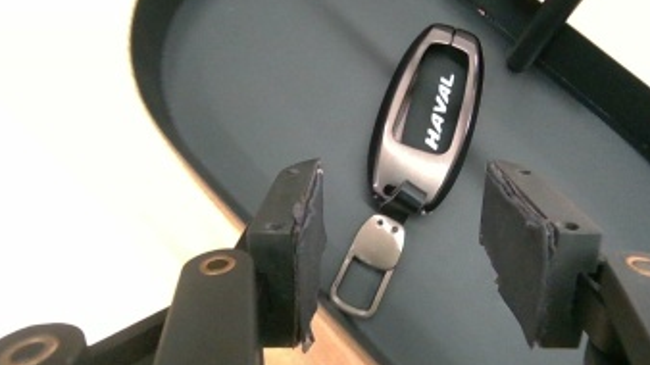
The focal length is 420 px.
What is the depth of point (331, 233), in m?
0.184
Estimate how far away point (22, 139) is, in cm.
19.4
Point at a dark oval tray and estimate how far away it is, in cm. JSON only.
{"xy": [279, 22], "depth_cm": 21.2}
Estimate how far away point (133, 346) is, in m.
0.061
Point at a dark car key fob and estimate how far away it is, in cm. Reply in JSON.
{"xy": [427, 116], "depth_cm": 18.4}
